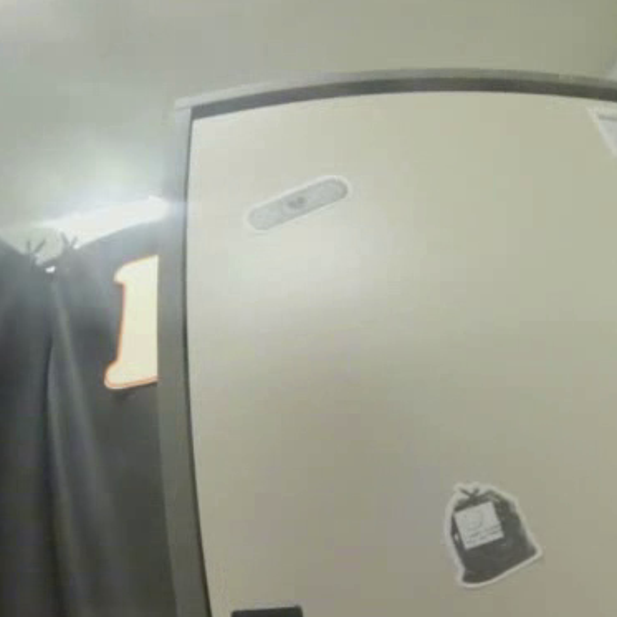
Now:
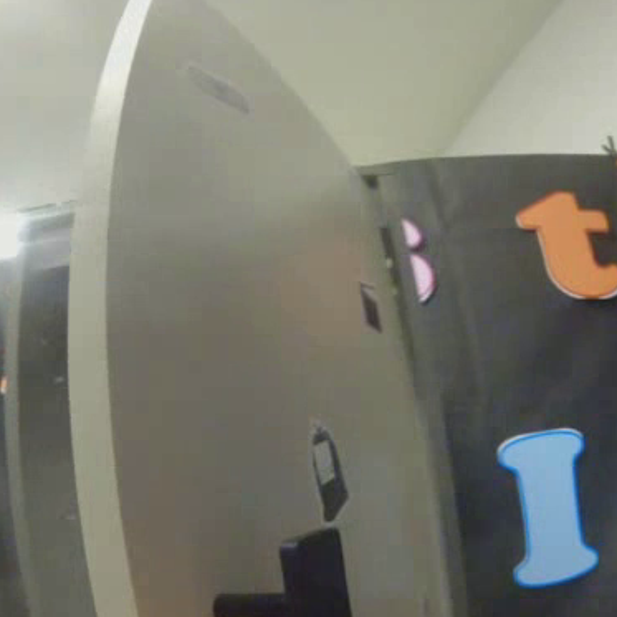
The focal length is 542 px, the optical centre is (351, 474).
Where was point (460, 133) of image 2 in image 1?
hidden
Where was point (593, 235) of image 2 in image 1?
out of view
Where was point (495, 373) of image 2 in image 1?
out of view
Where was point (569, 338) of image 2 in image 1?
out of view
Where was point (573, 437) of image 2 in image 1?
out of view
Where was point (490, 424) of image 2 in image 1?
out of view
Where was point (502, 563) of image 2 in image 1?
out of view
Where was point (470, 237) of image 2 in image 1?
out of view
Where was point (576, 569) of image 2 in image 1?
out of view
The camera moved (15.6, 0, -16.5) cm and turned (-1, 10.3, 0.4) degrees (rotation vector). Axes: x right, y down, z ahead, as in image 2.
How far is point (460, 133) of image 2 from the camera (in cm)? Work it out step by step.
Same point in image 1: hidden, so can't triangulate
Depth by eye: about 176.0 cm
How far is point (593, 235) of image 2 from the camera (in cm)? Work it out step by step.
Same point in image 1: out of view, so can't triangulate
Depth by eye: about 86.0 cm
